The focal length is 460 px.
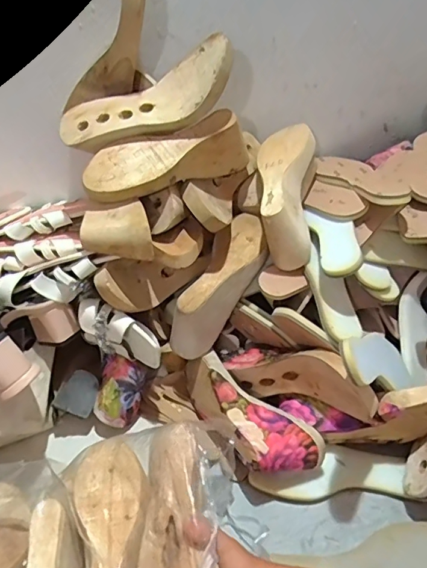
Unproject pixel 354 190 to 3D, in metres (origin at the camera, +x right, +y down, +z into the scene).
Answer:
(0.198, -0.132, 0.649)

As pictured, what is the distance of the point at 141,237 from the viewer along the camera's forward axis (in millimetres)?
547

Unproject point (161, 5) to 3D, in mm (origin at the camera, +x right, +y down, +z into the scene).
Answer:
(-70, -370, 613)

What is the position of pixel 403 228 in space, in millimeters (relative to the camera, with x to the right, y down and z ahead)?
(261, -76, 634)

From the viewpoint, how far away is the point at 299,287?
628mm

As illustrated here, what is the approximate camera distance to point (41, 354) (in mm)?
640

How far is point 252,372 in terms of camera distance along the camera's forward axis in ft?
2.055

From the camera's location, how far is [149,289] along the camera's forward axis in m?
0.648

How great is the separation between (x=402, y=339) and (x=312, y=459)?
0.722 ft

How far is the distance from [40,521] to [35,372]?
0.534 feet

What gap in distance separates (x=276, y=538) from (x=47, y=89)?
2.172ft

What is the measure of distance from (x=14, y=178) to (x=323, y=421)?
0.587 metres

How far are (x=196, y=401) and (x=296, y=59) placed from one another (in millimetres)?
537

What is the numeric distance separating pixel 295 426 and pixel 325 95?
1.714 feet

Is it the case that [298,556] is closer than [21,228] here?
Yes

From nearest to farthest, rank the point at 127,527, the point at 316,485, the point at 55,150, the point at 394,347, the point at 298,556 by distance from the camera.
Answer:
the point at 127,527 < the point at 298,556 < the point at 316,485 < the point at 394,347 < the point at 55,150

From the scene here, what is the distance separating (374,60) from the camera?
714 mm

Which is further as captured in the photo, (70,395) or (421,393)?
(70,395)

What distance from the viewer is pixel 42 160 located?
0.714 metres

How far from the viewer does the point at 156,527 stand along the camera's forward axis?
439mm

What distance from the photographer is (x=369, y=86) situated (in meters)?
0.741

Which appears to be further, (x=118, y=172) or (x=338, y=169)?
(x=338, y=169)

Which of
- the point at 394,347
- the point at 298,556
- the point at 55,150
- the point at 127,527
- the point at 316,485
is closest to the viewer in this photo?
the point at 127,527
